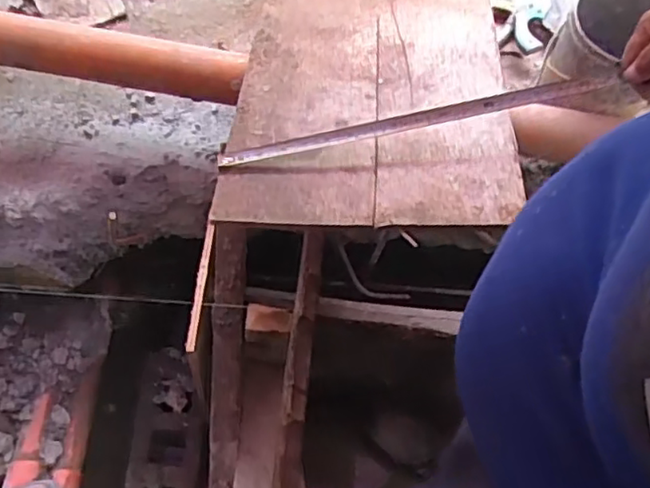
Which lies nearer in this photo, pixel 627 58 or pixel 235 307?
pixel 627 58

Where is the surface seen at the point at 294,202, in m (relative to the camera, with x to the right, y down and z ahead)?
(-0.033, -0.045, 0.679)

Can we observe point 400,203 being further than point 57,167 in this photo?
No

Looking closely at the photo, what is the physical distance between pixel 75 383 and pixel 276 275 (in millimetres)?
428

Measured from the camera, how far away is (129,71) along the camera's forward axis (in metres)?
0.937

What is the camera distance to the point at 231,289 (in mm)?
932

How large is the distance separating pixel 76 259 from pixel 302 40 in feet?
1.776

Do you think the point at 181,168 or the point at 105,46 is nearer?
the point at 105,46

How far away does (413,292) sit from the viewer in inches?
47.27

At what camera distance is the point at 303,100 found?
793 millimetres

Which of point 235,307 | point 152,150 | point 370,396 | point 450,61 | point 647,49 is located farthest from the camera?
point 370,396

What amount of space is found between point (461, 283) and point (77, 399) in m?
0.744

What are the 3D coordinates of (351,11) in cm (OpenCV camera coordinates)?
(3.9, -34.0, 92.1)

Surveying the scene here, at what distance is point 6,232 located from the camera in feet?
3.265

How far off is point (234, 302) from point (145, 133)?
0.341m

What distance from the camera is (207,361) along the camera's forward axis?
3.722 ft

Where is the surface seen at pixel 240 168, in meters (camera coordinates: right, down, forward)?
(-0.095, -0.086, 0.706)

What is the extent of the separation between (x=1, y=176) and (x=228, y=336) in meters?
0.448

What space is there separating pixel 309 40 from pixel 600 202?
62.6 centimetres

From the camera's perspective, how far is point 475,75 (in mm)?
793

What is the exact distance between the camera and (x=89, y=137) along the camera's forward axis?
40.80 inches

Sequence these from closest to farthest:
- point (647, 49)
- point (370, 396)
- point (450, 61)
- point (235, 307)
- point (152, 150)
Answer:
point (647, 49), point (450, 61), point (235, 307), point (152, 150), point (370, 396)

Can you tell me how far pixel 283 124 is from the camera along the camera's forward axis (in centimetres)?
75.3
